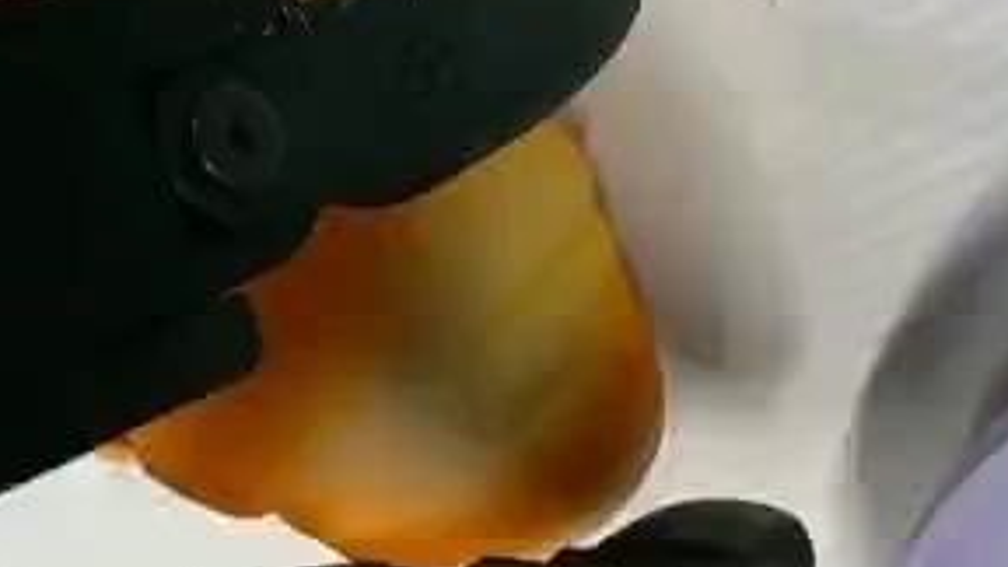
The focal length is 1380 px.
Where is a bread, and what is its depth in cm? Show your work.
Location: (442, 411)
Endpoints: (185, 496), (637, 297)
Size in pixels = sqrt((637 - 185)^2 + (496 - 297)^2) = 494 px
True size: about 5.9 cm
Distance from the camera = focal length * true size / size in pixels = 1380 * 5.9 / 494 = 16.5 cm
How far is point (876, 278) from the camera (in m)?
0.17
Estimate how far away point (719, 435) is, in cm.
20.2
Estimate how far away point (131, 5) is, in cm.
8.2
